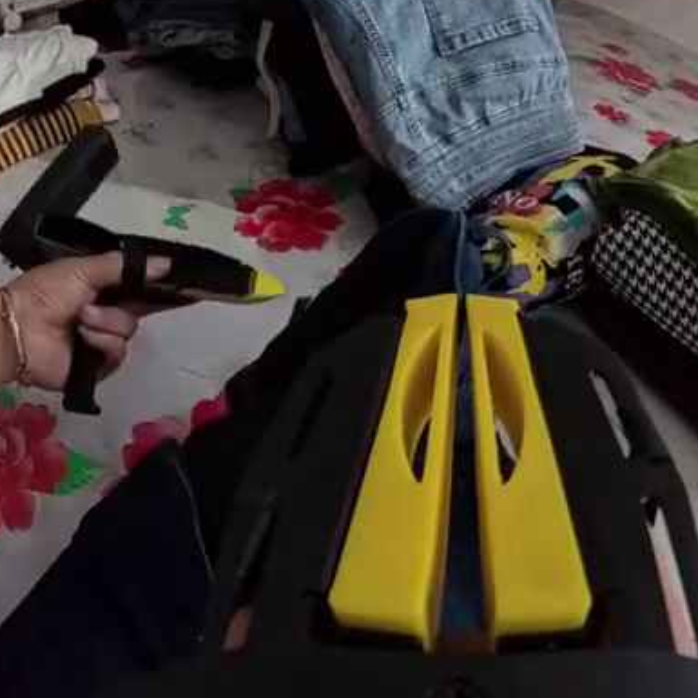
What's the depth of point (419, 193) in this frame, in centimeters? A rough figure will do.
Around 59 centimetres.
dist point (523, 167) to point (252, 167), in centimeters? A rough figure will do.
Around 41 centimetres.
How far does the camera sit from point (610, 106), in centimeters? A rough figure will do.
Around 103 centimetres.
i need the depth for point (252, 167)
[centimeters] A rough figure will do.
Around 76 centimetres.
